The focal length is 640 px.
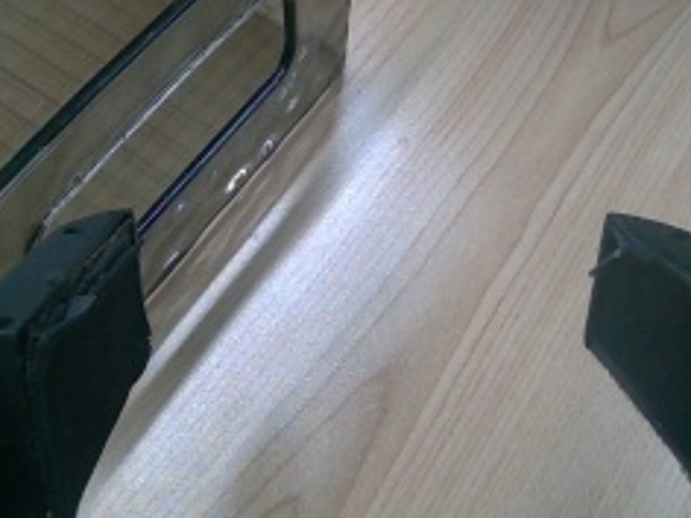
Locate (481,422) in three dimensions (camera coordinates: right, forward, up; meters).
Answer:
(0.035, 0.165, -0.042)

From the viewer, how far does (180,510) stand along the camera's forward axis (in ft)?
0.503

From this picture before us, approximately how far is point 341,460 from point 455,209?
8.0 centimetres

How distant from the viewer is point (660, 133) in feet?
0.670

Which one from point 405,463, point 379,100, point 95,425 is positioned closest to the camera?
point 95,425

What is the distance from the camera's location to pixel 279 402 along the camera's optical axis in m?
0.165

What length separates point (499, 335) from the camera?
17.5 cm

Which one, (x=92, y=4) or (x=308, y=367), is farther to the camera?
(x=92, y=4)

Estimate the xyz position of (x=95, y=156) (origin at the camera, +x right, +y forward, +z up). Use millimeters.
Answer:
(-47, 119, 19)

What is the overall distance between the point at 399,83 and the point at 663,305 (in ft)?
0.441

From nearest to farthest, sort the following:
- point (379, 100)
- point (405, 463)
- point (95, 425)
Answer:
point (95, 425) → point (405, 463) → point (379, 100)

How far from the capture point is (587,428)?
166mm

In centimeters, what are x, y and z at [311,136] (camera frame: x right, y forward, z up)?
(-1.1, 19.8, 3.8)

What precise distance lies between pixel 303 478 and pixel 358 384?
0.090 feet

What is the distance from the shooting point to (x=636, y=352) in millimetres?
100

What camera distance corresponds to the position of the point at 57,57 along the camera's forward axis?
20.5 cm

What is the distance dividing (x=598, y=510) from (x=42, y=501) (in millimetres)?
134

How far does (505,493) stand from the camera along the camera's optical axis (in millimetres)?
159

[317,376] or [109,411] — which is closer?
[109,411]

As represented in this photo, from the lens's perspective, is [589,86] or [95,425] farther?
[589,86]

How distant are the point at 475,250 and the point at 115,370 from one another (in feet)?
0.388

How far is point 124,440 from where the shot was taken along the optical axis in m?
0.159

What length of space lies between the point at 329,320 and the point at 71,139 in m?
0.087
